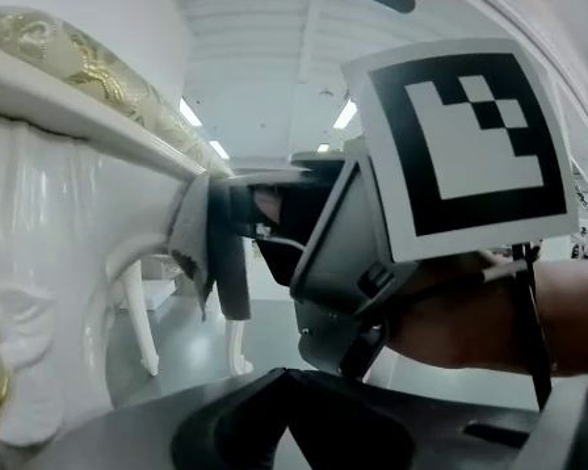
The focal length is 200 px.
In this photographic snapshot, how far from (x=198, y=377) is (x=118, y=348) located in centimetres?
28.9

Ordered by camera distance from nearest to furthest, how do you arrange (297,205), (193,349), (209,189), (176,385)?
(297,205) → (209,189) → (176,385) → (193,349)

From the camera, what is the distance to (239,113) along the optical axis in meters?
3.648

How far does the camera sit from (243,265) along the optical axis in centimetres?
14.0

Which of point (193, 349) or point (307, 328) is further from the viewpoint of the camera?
point (193, 349)

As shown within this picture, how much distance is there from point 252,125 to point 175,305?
4.322 m

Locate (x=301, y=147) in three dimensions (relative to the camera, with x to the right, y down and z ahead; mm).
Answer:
(200, -2335, 5260)

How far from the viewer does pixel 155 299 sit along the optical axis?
68.6 centimetres

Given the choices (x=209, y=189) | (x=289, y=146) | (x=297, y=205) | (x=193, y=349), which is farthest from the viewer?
(x=289, y=146)

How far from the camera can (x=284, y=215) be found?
0.104 metres

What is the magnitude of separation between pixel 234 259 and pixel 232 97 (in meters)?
3.969

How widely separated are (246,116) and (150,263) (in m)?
3.801

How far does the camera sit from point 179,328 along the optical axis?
1.836 ft

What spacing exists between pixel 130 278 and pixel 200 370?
274mm

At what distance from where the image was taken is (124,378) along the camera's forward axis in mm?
293

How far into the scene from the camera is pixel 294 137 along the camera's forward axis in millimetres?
4645

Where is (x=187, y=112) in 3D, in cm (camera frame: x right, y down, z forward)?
(-172.9, -212.6, 293.3)

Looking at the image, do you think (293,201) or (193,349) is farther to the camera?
(193,349)

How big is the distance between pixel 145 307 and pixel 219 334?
0.293 m

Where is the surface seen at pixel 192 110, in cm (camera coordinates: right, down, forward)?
(-166.1, -216.7, 298.4)

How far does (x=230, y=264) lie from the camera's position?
13.6cm

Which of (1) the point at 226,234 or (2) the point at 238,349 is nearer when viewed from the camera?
(1) the point at 226,234

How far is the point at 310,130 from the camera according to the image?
14.106 feet
